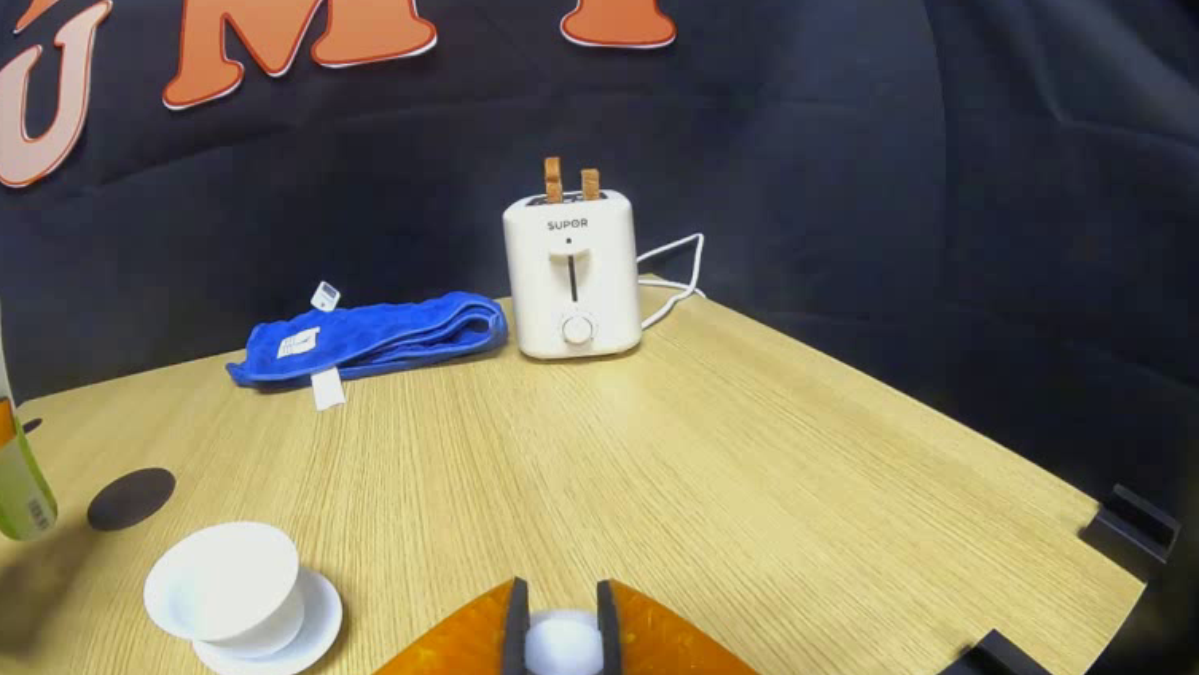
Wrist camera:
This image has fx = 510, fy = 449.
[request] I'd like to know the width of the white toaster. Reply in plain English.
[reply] Something like 12.9 centimetres.
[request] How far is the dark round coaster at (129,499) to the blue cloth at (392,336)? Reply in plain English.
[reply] Estimated: 35.9 centimetres.
